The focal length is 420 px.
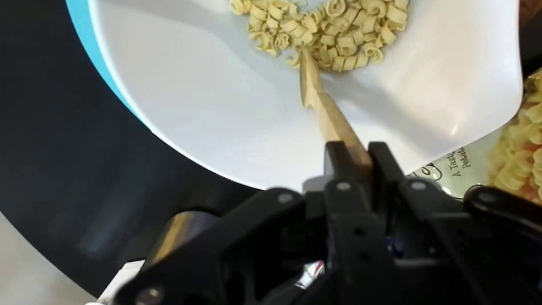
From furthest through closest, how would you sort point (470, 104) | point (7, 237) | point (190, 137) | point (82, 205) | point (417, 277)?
point (7, 237)
point (82, 205)
point (190, 137)
point (470, 104)
point (417, 277)

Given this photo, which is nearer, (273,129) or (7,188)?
(273,129)

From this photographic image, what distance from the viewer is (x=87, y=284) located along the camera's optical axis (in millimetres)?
821

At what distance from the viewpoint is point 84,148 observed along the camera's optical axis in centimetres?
61.2

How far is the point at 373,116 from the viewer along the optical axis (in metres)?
0.388

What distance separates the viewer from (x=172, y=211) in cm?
65.1

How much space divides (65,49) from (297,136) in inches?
12.71

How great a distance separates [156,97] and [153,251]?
0.319 meters

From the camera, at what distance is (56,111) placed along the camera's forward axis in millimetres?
583

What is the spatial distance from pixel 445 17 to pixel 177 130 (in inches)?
9.39

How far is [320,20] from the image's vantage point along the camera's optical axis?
0.399 meters

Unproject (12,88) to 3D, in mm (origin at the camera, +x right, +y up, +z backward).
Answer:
(-351, 87, -575)

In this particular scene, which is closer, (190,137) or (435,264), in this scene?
(435,264)

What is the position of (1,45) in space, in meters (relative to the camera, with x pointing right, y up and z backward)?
(-0.343, 0.137, -0.537)

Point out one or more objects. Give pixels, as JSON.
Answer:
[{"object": "light wooden spoon", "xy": [337, 124]}]

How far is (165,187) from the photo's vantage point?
0.625 meters

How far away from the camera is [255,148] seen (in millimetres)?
390

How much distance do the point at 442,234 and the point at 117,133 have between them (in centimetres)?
55.0
